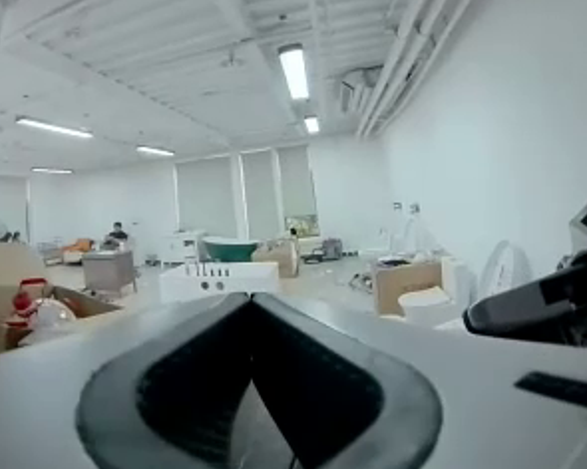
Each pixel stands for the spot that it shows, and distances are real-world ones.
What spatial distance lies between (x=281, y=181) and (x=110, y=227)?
334.4cm

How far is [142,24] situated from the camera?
1.68 m

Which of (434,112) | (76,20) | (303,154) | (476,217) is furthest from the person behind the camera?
(303,154)

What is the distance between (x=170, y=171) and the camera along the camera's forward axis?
503.6cm

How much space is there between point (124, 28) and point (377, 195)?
459.1 cm

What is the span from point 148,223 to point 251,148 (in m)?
2.37

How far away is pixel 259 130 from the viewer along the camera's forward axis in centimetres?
509.1

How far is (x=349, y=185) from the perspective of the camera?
5248mm

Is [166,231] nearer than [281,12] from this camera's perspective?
No

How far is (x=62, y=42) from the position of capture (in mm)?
1626

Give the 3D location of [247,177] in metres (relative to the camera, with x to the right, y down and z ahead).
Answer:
(-0.814, -1.000, 5.276)

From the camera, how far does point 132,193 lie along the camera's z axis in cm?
503.9

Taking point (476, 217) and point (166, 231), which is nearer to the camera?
point (476, 217)

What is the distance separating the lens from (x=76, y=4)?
40.60 inches

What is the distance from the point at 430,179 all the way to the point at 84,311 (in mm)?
3474

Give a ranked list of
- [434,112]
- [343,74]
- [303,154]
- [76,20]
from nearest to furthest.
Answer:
[76,20]
[434,112]
[343,74]
[303,154]

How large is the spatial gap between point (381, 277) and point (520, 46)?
7.658 ft

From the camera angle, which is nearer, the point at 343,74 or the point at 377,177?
the point at 343,74

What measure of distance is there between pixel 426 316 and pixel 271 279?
1829 mm

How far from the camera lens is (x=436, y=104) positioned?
2740mm

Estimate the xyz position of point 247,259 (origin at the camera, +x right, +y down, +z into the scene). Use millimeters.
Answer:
(-854, 483, 5756)

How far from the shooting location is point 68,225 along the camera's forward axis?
4.94 m

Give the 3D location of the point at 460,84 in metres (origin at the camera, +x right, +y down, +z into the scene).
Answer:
(1.420, -1.146, 2.142)
